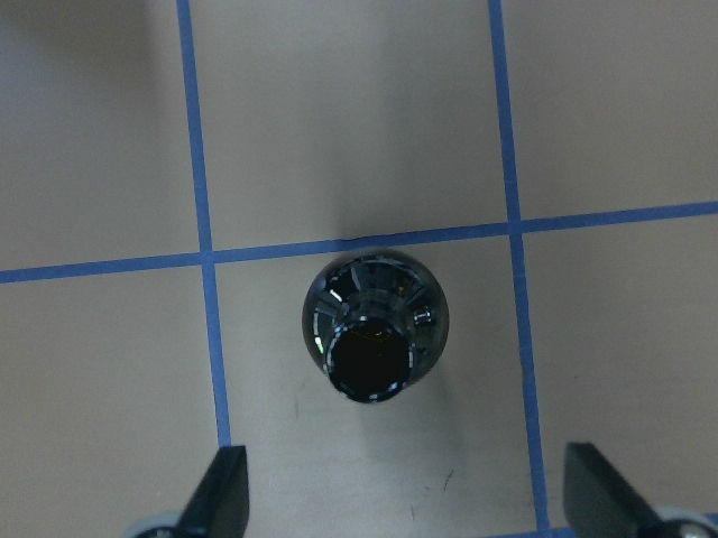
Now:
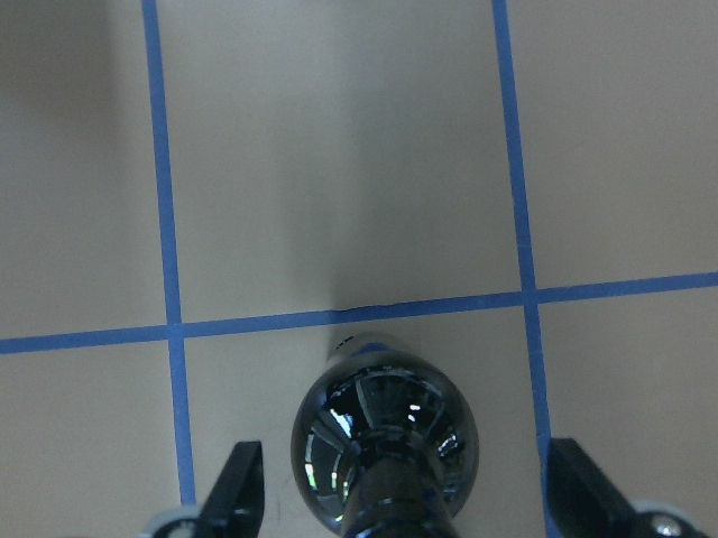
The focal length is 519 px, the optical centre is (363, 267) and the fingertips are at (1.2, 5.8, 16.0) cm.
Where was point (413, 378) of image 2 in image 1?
[401, 266]
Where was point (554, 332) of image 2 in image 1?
[536, 258]
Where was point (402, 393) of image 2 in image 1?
[389, 274]
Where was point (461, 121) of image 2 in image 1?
[455, 72]
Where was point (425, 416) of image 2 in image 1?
[408, 292]
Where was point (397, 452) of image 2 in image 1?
[381, 309]
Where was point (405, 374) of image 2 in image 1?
[394, 263]
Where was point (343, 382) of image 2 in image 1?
[340, 269]
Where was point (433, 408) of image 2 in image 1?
[414, 288]
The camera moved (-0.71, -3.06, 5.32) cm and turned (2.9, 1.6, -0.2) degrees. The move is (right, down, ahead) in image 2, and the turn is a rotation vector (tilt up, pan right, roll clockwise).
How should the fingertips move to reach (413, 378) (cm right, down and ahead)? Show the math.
Same point in image 1: (401, 266)
Lens distortion: small
With the camera's turn undone = (401, 266) rotated by (-2.9, -1.6, 0.2) degrees = (386, 292)
Shift in y = 292 - 378 = -86 px
Pixels from centre = 292 - 267 = 25 px
Depth = (focal length * move down - pixels from centre * move ahead) / shift = (519 * (-3.06) - 25 * 5.32) / (-86) = (-1588.14 - 133) / (-86) = -1721.14 / (-86) = 20.0 cm
Right of the camera = (x - centre x) * depth / focal length = (413 - 363) * 20.0 / 519 = 1.9 cm
Down from the camera = (y - centre y) * depth / focal length = (378 - 267) * 20.0 / 519 = 4.3 cm
From the fingertips = (right, down, depth) - fingertips = (1.9, 4.3, 20.0) - (1.2, 5.8, 16.0) = (0.7, -1.5, 4.0) cm
Would the fingertips close on that exact spot? no
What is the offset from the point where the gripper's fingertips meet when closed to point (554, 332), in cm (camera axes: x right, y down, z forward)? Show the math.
Same point in image 1: (536, 258)
Lens distortion: small
With the camera's turn undone = (536, 258) rotated by (-2.9, -1.6, 0.2) degrees = (520, 285)
Shift in y = 285 - 332 = -47 px
Pixels from centre = 285 - 267 = 18 px
Depth = (focal length * move down - pixels from centre * move ahead) / shift = (519 * (-3.06) - 18 * 5.32) / (-47) = (-1588.14 - 95.76) / (-47) = -1683.9 / (-47) = 35.8 cm
Right of the camera = (x - centre x) * depth / focal length = (554 - 363) * 35.8 / 519 = 13.2 cm
Down from the camera = (y - centre y) * depth / focal length = (332 - 267) * 35.8 / 519 = 4.5 cm
From the fingertips = (right, down, depth) - fingertips = (13.2, 4.5, 35.8) - (1.2, 5.8, 16.0) = (12.0, -1.3, 19.8) cm
Would the fingertips close on that exact spot? no
